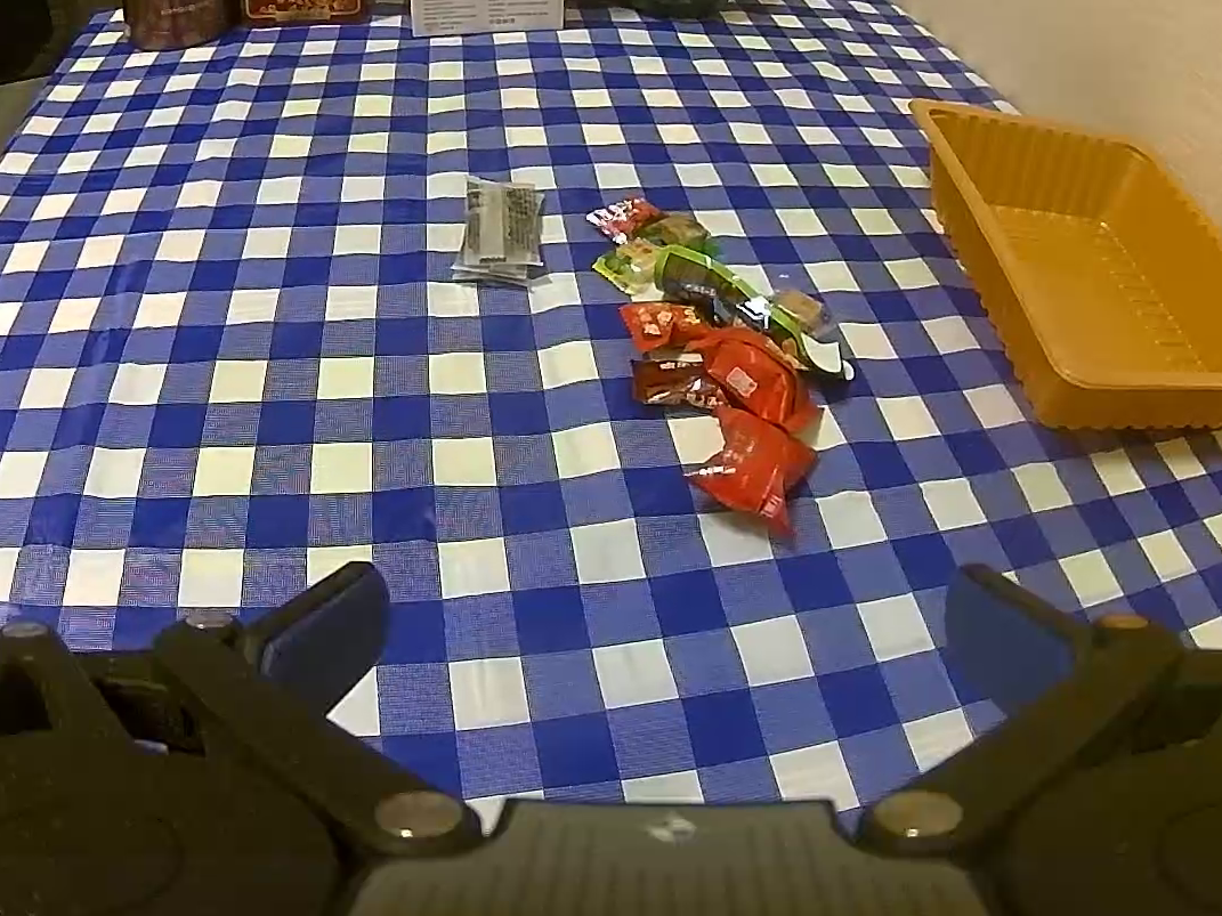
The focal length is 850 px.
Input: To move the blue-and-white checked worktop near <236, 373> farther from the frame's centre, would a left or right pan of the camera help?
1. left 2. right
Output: 2.
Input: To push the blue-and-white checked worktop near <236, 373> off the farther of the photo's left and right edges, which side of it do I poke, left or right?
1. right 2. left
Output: 2.
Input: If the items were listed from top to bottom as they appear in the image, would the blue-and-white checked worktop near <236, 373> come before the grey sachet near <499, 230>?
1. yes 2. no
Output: 2.
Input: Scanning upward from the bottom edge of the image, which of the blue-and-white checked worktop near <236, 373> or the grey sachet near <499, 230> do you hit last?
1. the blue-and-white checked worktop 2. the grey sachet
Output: 2.
